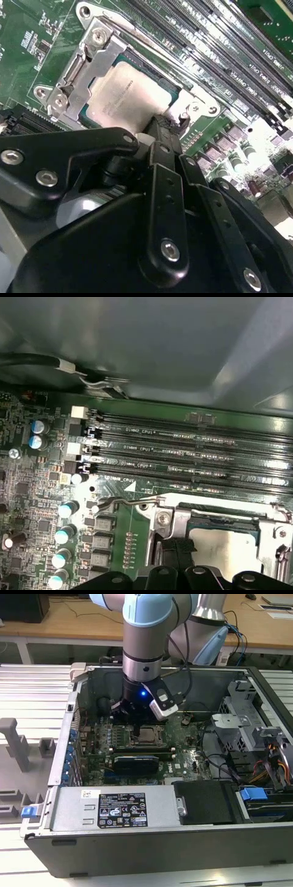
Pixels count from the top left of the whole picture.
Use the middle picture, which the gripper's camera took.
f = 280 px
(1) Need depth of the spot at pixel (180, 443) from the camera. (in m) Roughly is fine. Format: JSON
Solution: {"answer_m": 0.17}
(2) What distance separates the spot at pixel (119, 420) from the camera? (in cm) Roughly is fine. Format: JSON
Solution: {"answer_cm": 17}
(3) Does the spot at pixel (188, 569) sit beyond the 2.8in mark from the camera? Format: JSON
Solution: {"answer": true}
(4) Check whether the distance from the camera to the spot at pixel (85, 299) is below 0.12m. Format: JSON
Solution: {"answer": true}
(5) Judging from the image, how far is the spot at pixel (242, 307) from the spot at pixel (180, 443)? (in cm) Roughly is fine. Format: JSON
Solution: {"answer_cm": 11}
